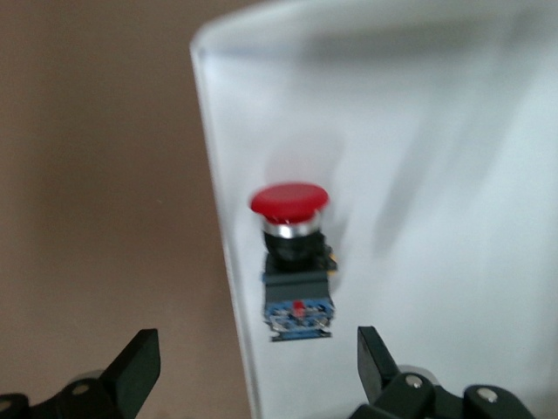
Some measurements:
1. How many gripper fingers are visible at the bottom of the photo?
There are two gripper fingers visible.
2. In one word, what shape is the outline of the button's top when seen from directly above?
Round
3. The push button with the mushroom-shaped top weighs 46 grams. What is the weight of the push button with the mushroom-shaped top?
46 grams
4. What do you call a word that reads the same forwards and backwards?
A word that reads the same forwards and backwards is called a palindrome.
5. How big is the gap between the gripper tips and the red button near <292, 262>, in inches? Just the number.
3.7
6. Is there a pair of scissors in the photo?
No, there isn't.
